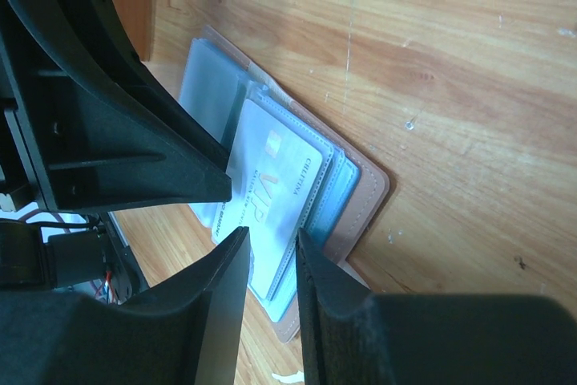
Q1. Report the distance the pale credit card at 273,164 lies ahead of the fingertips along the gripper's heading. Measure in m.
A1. 0.029m

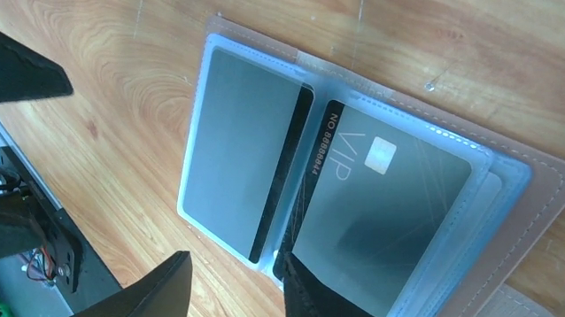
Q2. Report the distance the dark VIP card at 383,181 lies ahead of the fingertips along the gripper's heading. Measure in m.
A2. 0.012m

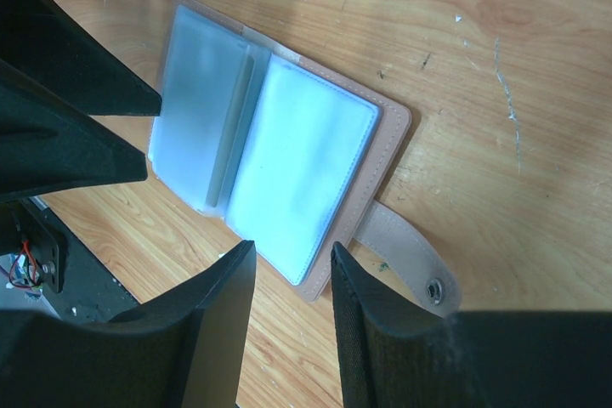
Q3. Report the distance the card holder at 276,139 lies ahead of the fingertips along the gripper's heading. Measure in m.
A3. 0.059m

